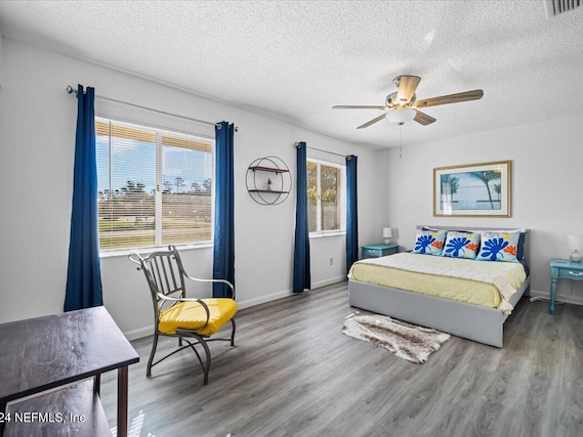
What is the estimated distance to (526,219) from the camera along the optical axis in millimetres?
4396

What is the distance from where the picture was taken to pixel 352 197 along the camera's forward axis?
5.41 meters

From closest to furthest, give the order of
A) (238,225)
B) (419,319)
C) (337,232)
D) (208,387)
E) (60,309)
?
(208,387)
(60,309)
(419,319)
(238,225)
(337,232)

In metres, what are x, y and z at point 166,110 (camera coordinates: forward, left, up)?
(3.19, 1.34, 1.17)

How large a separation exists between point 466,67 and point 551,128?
264cm

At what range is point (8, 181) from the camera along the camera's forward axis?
7.77 ft

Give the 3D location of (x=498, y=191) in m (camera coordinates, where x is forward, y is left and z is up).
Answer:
(4.62, -3.35, 0.43)

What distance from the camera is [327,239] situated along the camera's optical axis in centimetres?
517

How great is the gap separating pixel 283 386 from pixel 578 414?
1.90 meters

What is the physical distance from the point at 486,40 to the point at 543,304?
12.0 feet

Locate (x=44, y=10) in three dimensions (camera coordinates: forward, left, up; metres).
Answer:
(2.06, 1.69, 1.43)

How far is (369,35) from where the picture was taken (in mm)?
2211

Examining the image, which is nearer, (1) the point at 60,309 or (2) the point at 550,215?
(1) the point at 60,309

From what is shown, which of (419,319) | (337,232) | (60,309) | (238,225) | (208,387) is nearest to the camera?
(208,387)

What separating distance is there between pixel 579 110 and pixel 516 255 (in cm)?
205

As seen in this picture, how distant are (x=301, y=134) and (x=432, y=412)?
3.85m

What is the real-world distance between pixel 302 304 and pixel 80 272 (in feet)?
8.41

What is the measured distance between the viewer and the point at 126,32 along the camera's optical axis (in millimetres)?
2281

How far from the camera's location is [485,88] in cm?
311

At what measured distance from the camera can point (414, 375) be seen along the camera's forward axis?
227 cm

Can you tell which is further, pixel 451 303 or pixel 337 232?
pixel 337 232

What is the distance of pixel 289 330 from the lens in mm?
3172

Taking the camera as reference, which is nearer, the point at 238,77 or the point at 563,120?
the point at 238,77
